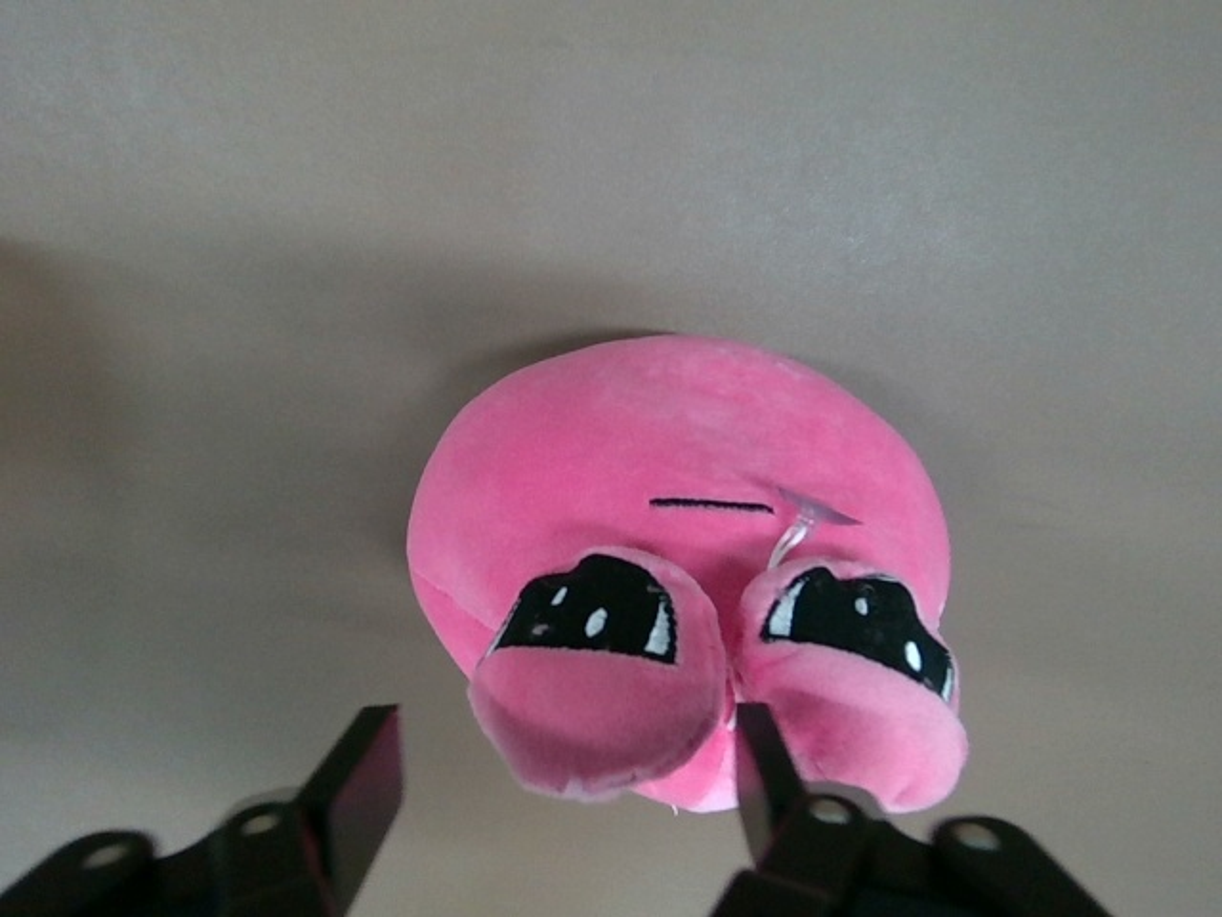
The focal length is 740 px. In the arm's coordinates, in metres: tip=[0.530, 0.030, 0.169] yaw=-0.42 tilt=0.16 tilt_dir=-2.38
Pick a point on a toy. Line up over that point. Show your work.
Toy: at (669, 526)
Going straight down, the gripper lands at: (566, 730)
Gap right in the image ≈ 0.023 m
Gap up in the image ≈ 0.030 m
Image right, in the arm's axes = (cos(yaw), sin(yaw)) = (cos(-0.42), sin(-0.42)) = (0.913, -0.408)
Image up, in the arm's axes = (-sin(yaw), cos(yaw)) = (0.408, 0.913)
Move = gap right × image right + gap up × image up = 0.023 × (0.913, -0.408) + 0.030 × (0.408, 0.913) = (0.033, 0.018) m
New position = tip + move = (0.530, 0.030) + (0.033, 0.018) = (0.563, 0.048) m
Distance to move = √(0.033² + 0.018²) = 0.038 m
Lined up before the move (within 0.02 m)? 0.038 ≥ 0.02, so no
